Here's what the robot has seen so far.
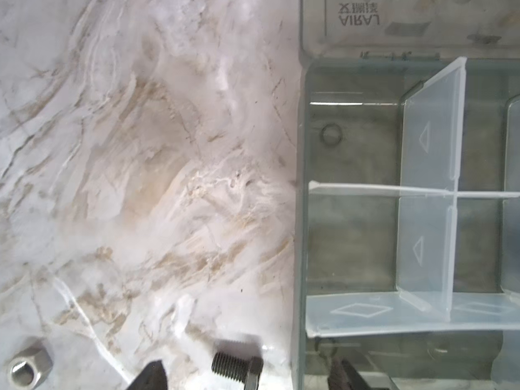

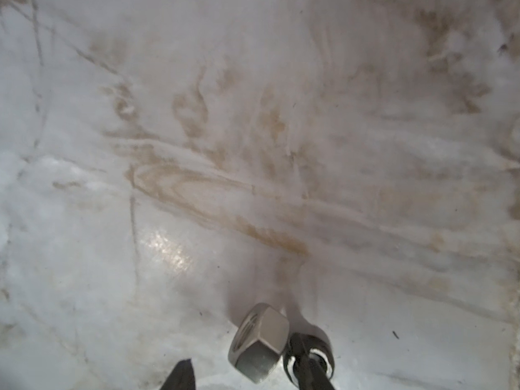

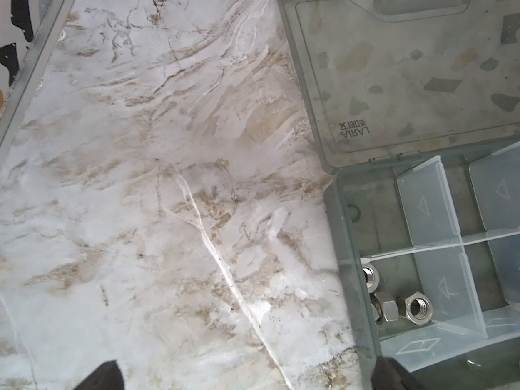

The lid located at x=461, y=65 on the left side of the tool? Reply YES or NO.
NO.
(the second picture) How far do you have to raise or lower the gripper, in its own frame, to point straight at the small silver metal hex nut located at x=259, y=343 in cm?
0.9 up
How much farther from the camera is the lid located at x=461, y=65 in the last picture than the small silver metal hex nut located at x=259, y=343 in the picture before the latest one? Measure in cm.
19.3
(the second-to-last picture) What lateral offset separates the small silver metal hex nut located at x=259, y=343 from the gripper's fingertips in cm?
0.4 right
